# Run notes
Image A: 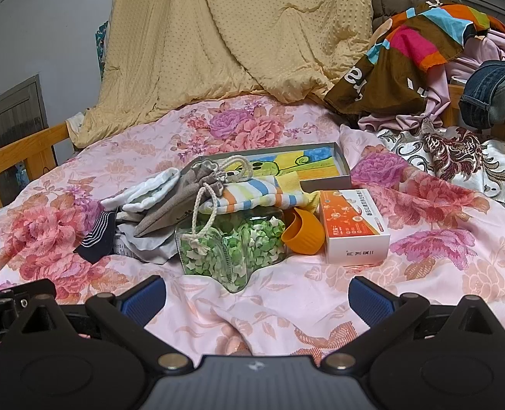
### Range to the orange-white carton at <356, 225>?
The camera sees the orange-white carton at <356, 225> at a depth of 32.7 cm.

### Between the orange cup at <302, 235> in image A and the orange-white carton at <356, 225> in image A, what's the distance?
The direct distance between the orange cup at <302, 235> in image A and the orange-white carton at <356, 225> in image A works out to 6.7 cm.

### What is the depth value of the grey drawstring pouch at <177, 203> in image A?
From the lens, the grey drawstring pouch at <177, 203> in image A is about 34.0 cm away.

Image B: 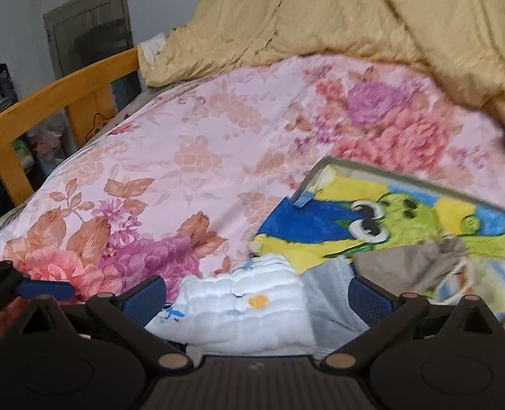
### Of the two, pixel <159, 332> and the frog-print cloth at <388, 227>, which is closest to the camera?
In the depth comparison of pixel <159, 332> and the frog-print cloth at <388, 227>, the closer one is pixel <159, 332>.

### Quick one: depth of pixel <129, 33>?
From the viewpoint of this photo, pixel <129, 33> is 121.1 cm away.

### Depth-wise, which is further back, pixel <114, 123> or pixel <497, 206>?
In this photo, of pixel <114, 123> and pixel <497, 206>, the more distant one is pixel <114, 123>.

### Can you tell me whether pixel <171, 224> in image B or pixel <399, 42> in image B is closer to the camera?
When pixel <171, 224> in image B and pixel <399, 42> in image B are compared by distance to the camera, the closer is pixel <171, 224> in image B.

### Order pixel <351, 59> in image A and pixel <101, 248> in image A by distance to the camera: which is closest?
Of pixel <351, 59> in image A and pixel <101, 248> in image A, the camera is closer to pixel <101, 248> in image A.

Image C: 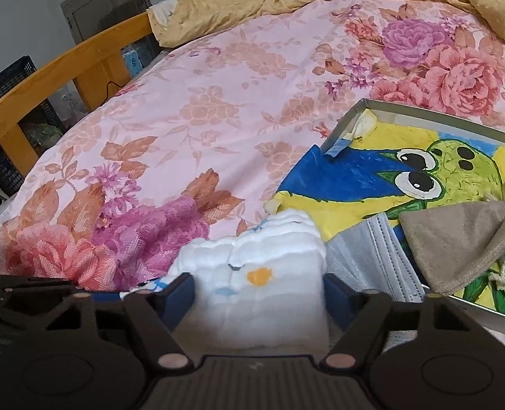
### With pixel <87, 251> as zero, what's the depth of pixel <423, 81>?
The range offset of pixel <423, 81> beyond pixel <87, 251> is 12.9 cm.

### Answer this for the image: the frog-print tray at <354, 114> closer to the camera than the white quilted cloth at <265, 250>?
No

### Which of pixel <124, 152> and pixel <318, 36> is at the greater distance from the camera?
Between pixel <124, 152> and pixel <318, 36>, the greater distance from the camera belongs to pixel <318, 36>.

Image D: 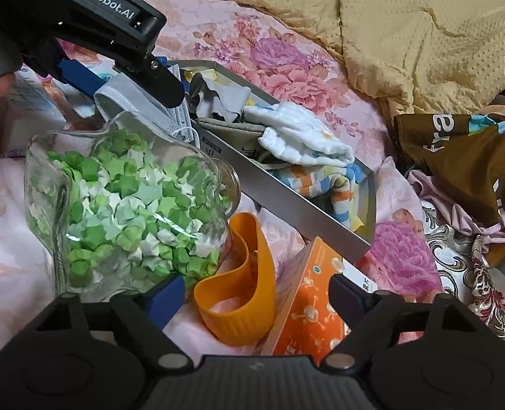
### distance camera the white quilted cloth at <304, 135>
The white quilted cloth at <304, 135> is at a depth of 27.4 cm.

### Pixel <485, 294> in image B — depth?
The z-distance from the camera to pixel <485, 294> in image B is 20.1 cm.

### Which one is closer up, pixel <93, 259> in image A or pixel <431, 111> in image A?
Of pixel <93, 259> in image A and pixel <431, 111> in image A, the lower depth value goes to pixel <93, 259> in image A.

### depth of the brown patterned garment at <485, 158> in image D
The brown patterned garment at <485, 158> in image D has a depth from the camera of 38.6 cm.

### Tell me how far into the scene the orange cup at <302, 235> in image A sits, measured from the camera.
The orange cup at <302, 235> in image A appears at a camera distance of 32.9 cm.

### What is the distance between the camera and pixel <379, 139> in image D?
Relative to the camera, pixel <379, 139> in image D sits at a depth of 58.6 cm.

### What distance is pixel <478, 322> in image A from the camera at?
The camera is separated from pixel <478, 322> in image A by 6.2 cm.

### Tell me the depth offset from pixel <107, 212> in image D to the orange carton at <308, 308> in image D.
Behind pixel <107, 212> in image D, at a greater camera distance, sits the orange carton at <308, 308> in image D, by 2.8 cm.

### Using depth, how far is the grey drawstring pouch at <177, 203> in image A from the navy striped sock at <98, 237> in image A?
The navy striped sock at <98, 237> in image A lies at a distance from the grey drawstring pouch at <177, 203> in image A of about 15.0 cm.

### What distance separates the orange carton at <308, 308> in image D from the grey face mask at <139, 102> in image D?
The distance separating the orange carton at <308, 308> in image D and the grey face mask at <139, 102> in image D is roughly 20.4 cm.

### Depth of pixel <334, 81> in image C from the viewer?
From where the picture was taken, pixel <334, 81> in image C is about 38.6 cm away.

